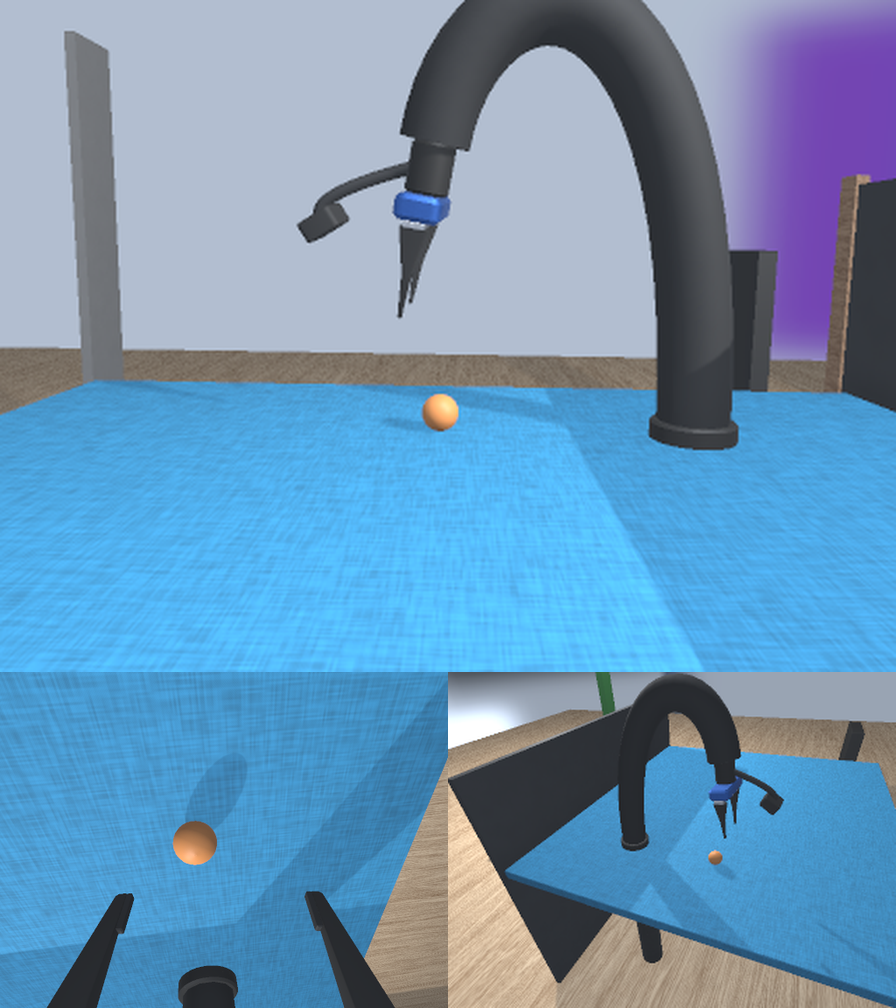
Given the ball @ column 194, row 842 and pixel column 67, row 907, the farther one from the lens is pixel column 67, row 907.
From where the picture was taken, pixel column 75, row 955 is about 31.4 centimetres away.
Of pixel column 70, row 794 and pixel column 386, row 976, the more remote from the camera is pixel column 386, row 976.
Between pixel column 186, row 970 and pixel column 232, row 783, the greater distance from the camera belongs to pixel column 186, row 970.
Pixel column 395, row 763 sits 22.7 centimetres from the camera.
